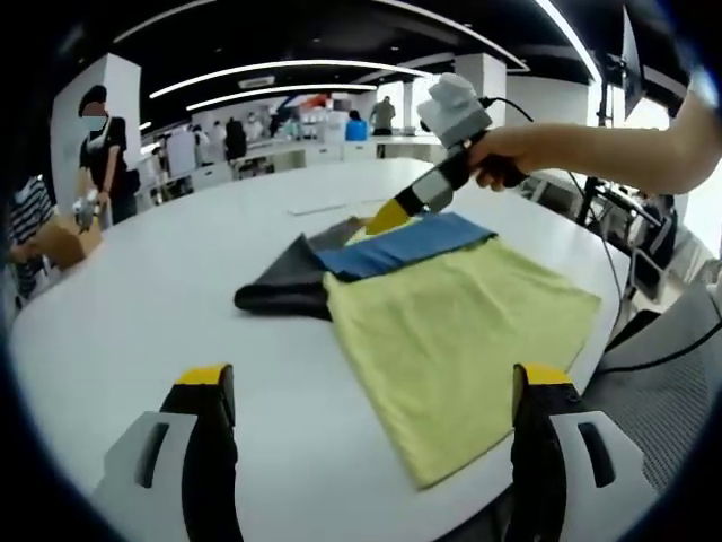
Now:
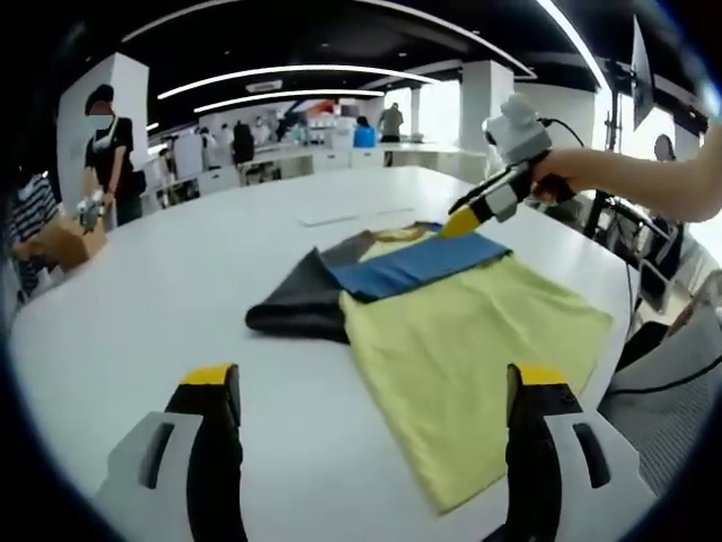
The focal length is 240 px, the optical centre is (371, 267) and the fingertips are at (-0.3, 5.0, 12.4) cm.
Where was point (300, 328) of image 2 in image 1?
[285, 307]
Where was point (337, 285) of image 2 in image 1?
[323, 266]
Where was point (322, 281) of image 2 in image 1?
[308, 264]
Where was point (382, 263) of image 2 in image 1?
[368, 246]
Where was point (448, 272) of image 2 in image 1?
[431, 254]
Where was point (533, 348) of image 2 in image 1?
[518, 328]
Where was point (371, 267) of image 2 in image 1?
[357, 250]
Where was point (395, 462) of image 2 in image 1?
[375, 435]
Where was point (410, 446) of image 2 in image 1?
[387, 416]
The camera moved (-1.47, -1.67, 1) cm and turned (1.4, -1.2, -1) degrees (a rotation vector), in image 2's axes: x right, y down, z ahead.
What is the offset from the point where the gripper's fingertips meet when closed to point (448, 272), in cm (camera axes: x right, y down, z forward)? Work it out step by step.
Match in image 1: (431, 254)
Lens distortion: too large to triangulate
Estimated depth ≈ 34.0 cm
Right of the camera ≈ 11.3 cm
Down from the camera ≈ 0.8 cm
From the fingertips = (right, down, depth) - fingertips = (11.3, 0.8, 34.0) - (-0.3, 5.0, 12.4) = (11.6, -4.2, 21.6) cm
Would closing now pinch that exact spot? no
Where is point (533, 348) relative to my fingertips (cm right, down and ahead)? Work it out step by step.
Match in image 1: (518, 328)
Lens distortion: too large to triangulate
Estimated depth ≈ 22.0 cm
Right of the camera ≈ 18.7 cm
Down from the camera ≈ 9.4 cm
From the fingertips = (right, down, depth) - fingertips = (18.7, 9.4, 22.0) - (-0.3, 5.0, 12.4) = (19.0, 4.4, 9.6) cm
Would closing now pinch that exact spot? no
